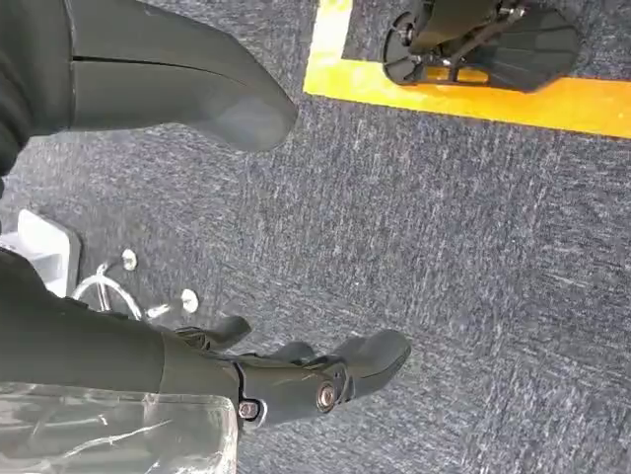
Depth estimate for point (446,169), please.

~25.2 inches

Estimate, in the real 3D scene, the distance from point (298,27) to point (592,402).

~28.4 inches

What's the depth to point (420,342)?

~27.1 inches

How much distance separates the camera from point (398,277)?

~27.4 inches

